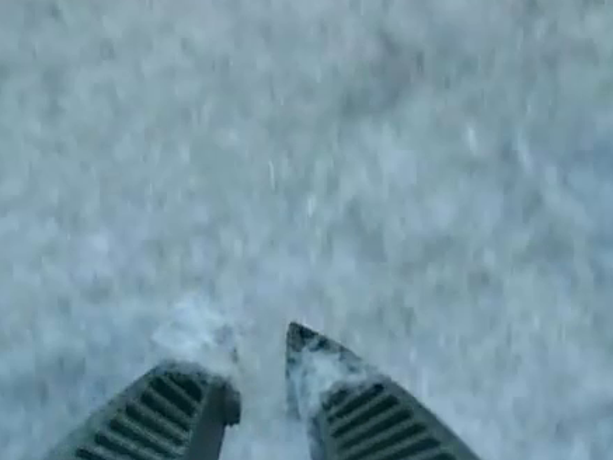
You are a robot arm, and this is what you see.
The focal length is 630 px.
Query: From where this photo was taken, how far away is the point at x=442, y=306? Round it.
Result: 16 centimeters
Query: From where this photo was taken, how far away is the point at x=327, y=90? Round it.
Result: 19 centimeters
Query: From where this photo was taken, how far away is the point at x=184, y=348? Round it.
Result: 12 centimeters
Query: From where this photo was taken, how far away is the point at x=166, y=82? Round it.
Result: 19 centimeters
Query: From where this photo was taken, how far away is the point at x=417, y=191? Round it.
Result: 17 centimeters
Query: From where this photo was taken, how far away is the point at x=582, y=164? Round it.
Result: 17 centimeters
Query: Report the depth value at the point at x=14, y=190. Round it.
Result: 18 centimeters
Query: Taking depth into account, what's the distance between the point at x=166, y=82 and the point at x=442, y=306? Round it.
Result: 11 centimeters
